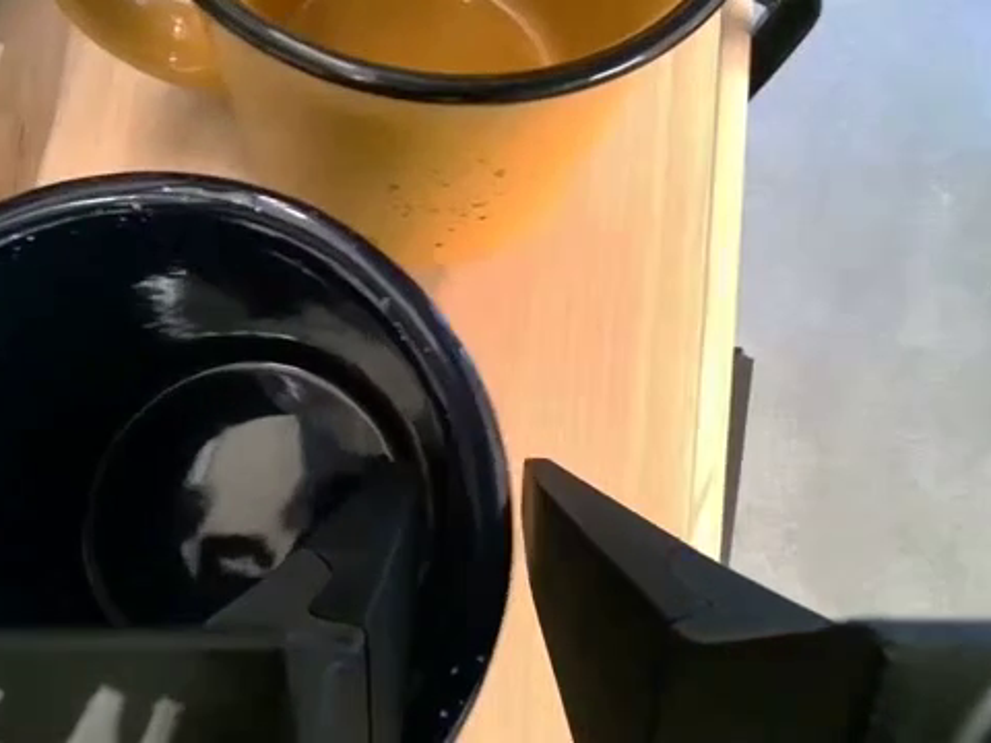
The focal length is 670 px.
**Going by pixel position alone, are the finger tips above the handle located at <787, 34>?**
No

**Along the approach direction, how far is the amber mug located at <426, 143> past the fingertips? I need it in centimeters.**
2.4 centimeters

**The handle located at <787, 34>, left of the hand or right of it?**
Right

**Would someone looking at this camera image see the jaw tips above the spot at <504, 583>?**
Yes

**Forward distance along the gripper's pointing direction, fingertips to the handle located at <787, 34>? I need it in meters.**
0.325 meters

